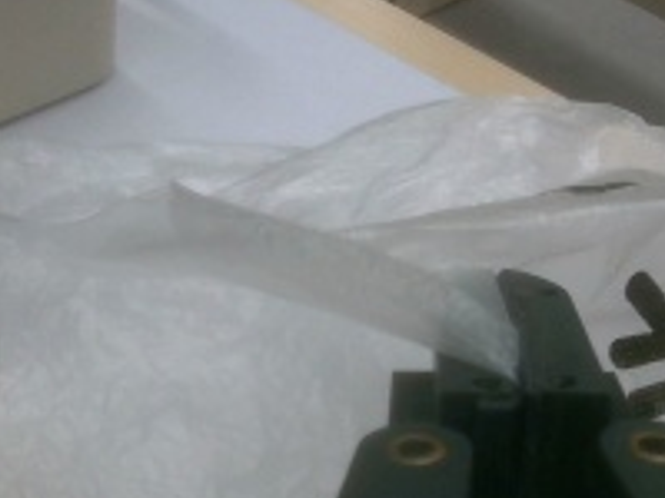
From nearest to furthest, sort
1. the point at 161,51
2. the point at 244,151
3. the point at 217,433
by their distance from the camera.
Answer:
the point at 217,433
the point at 244,151
the point at 161,51

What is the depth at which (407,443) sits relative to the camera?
7.2 cm

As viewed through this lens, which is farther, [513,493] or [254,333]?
[254,333]

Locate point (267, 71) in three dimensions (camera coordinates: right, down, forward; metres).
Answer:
(-0.034, -0.098, 0.413)

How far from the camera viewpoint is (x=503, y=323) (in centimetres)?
10.3

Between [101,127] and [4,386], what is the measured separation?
16.3 cm

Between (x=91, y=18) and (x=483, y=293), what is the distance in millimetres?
285

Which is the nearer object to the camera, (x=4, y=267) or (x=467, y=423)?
(x=467, y=423)

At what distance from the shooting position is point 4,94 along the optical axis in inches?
13.06

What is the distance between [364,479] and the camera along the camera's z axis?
66 millimetres

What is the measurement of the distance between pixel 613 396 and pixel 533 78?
1.91 meters

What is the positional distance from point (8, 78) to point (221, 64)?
0.12m

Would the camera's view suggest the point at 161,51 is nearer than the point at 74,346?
No

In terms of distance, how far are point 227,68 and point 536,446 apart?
1.190 feet

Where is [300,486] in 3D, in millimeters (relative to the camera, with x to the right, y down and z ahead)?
(-8, 65, 196)

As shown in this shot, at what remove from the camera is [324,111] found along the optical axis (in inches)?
15.56

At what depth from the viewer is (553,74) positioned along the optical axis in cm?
188.9

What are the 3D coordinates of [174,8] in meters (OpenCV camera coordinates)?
(-0.089, -0.139, 0.442)

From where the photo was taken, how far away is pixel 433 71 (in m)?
0.48

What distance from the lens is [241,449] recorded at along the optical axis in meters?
0.20

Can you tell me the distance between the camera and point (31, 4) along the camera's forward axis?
12.33 inches

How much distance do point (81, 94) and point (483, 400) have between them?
334 millimetres

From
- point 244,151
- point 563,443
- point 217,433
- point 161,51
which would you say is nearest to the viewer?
point 563,443
